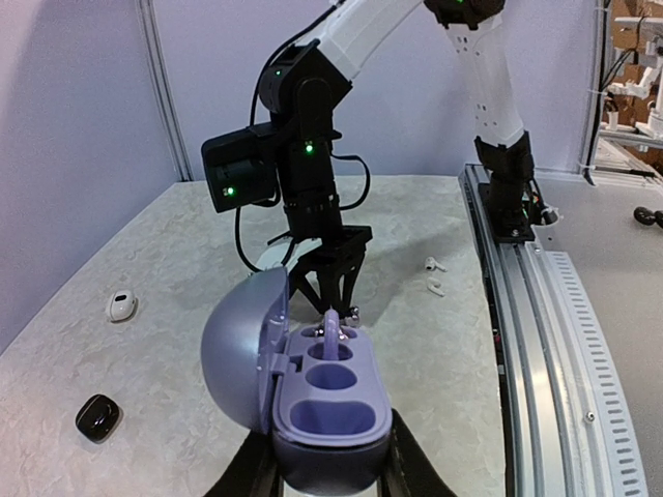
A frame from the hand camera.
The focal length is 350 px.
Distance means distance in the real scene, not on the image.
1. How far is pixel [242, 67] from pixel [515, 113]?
approx 23.5 inches
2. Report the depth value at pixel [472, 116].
26.8 inches from the camera.
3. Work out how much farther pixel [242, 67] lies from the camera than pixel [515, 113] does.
Estimated 11.9 inches.
